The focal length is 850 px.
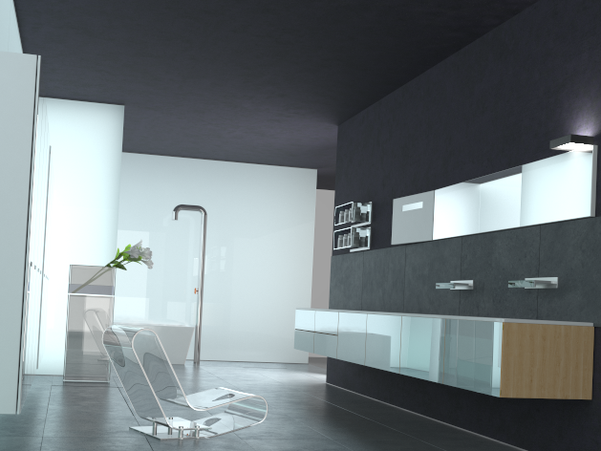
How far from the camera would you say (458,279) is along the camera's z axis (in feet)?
27.5

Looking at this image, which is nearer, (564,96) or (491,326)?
(491,326)

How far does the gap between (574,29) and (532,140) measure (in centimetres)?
96

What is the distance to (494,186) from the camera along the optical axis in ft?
25.5

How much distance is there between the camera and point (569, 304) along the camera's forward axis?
21.3ft

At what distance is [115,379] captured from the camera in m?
11.1

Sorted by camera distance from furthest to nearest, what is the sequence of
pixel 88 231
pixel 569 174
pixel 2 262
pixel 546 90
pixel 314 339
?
pixel 88 231 → pixel 314 339 → pixel 546 90 → pixel 569 174 → pixel 2 262

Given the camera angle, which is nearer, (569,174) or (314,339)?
(569,174)

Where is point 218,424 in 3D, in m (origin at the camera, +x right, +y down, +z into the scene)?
(-0.70, 1.69, 7.10)

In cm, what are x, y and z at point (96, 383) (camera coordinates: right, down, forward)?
(-257, 200, 1053)

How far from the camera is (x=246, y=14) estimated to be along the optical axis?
26.3ft

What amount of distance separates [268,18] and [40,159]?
9.71 ft

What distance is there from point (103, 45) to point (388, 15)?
316 cm

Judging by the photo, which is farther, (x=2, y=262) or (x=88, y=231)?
(x=88, y=231)

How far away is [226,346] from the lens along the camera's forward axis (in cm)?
1579

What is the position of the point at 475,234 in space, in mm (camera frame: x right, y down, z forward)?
(1664, 90, 8143)

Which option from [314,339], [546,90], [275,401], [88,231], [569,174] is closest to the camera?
[569,174]

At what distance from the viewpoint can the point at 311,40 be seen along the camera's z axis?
342 inches

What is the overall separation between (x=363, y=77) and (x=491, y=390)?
16.1ft

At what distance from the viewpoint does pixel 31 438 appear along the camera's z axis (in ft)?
20.6

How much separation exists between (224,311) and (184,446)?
958cm

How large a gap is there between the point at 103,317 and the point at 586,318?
6446mm

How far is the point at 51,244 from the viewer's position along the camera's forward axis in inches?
428
